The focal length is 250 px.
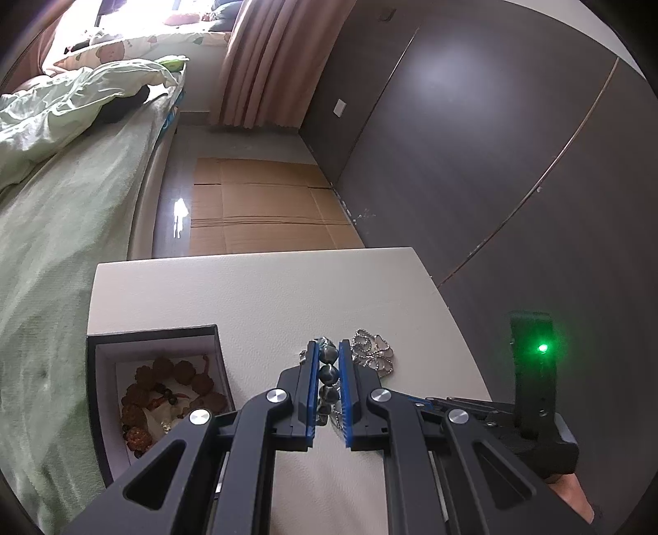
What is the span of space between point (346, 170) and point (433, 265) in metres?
0.651

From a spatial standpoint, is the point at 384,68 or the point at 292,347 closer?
the point at 292,347

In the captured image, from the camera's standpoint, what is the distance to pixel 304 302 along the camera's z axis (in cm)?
27.0

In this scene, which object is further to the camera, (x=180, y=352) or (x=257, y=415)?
(x=180, y=352)

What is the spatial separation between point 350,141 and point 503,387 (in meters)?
1.166

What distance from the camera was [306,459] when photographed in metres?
0.176

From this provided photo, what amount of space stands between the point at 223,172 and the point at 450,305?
3.628ft

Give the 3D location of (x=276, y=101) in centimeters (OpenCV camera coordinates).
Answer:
(-31.8, -110.2, 122.8)

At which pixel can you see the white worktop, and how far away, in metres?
[255,296], 0.252 metres

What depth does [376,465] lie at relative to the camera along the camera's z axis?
0.189m

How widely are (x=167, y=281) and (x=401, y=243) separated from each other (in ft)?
2.625

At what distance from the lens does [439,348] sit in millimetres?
297

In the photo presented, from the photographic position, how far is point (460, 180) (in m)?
0.629

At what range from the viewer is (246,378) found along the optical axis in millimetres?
202

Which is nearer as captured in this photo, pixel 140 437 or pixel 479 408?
pixel 140 437

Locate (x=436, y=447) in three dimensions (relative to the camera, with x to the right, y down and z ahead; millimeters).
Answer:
(32, 50, 60)

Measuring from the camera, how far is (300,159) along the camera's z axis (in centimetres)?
133.1

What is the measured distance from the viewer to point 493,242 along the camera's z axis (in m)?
0.567
